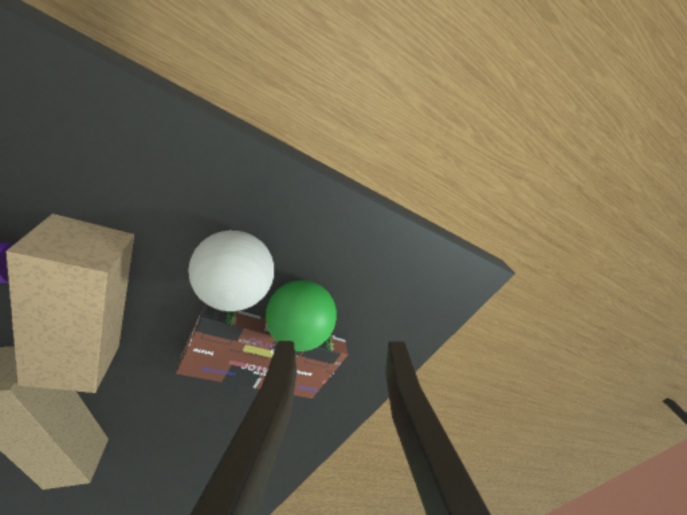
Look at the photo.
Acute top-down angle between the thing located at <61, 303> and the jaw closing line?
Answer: 66 deg
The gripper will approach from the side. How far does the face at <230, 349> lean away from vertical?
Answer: 90 deg
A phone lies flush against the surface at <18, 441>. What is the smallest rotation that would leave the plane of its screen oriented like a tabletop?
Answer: 0 deg
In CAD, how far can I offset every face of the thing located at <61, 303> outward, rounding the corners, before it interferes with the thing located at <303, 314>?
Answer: 12.1 cm
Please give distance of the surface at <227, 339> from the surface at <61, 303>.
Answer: 13.5 cm
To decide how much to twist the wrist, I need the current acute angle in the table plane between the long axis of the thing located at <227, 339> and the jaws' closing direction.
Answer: 30 deg
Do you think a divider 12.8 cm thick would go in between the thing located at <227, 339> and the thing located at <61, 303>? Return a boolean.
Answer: false
